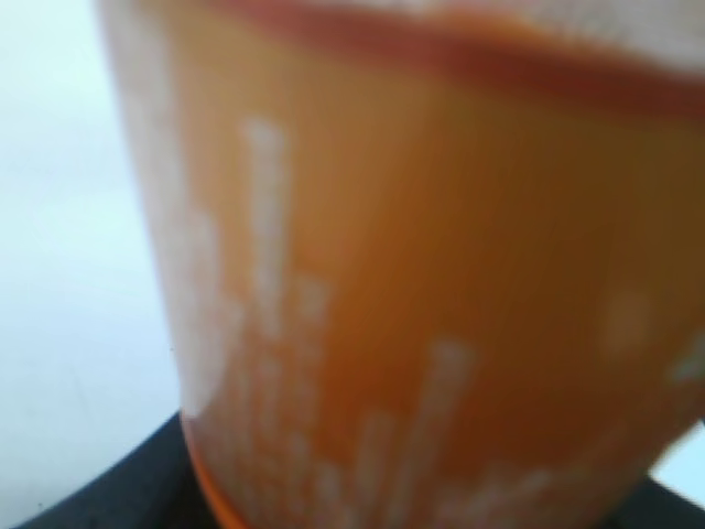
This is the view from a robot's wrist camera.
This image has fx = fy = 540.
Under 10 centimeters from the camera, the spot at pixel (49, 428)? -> Nope
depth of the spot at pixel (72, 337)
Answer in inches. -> That's 7.6 inches.
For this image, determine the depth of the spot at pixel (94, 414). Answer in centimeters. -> The camera is 17.6 centimeters from the spot at pixel (94, 414).
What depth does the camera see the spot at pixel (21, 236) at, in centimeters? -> Close to 22.1 centimeters.
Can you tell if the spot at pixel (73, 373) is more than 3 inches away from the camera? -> Yep
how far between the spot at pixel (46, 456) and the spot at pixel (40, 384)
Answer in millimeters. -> Straight line: 26 millimeters.
